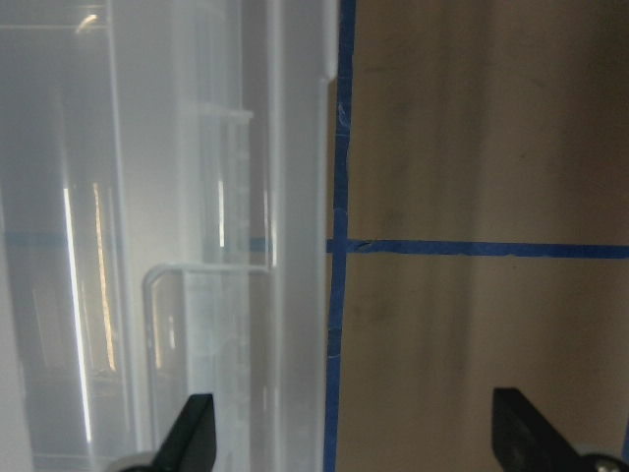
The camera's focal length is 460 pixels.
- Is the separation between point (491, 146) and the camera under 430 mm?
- yes
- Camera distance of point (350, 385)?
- I'd estimate 343 mm.
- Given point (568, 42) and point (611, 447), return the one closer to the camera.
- Point (568, 42) is the nearer one.
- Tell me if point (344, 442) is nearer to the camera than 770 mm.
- yes
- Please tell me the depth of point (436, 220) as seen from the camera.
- 320 mm from the camera.
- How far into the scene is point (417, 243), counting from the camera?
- The camera is 323 mm from point (417, 243).
